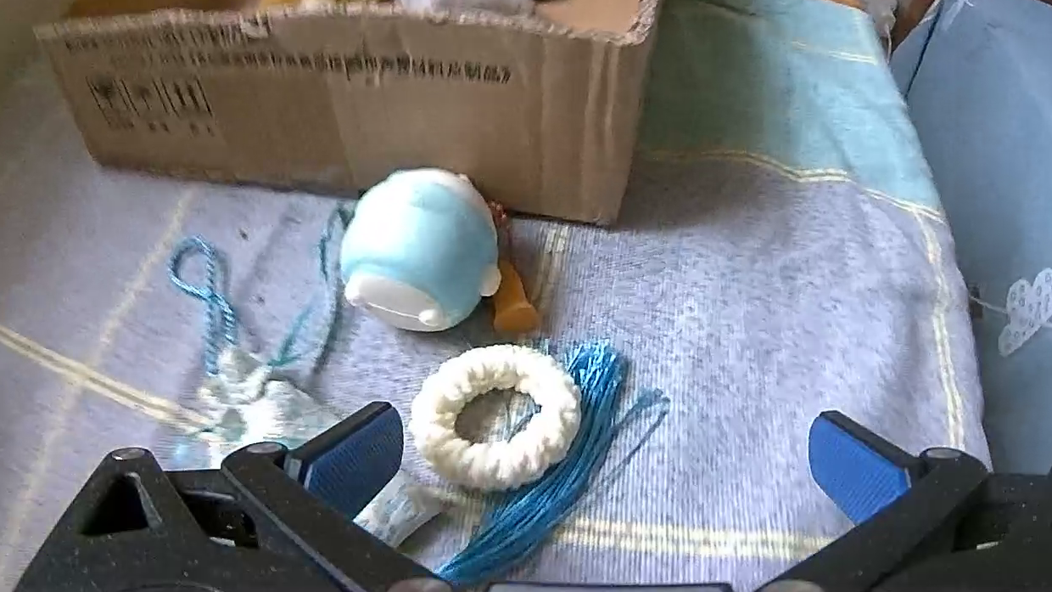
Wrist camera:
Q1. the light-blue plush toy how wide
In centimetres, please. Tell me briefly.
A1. The light-blue plush toy: about 4.6 cm.

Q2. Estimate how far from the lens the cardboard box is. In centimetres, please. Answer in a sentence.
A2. The camera is 18.4 cm from the cardboard box.

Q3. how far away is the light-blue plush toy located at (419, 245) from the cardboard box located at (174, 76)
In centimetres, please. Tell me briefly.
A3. ~12.7 cm

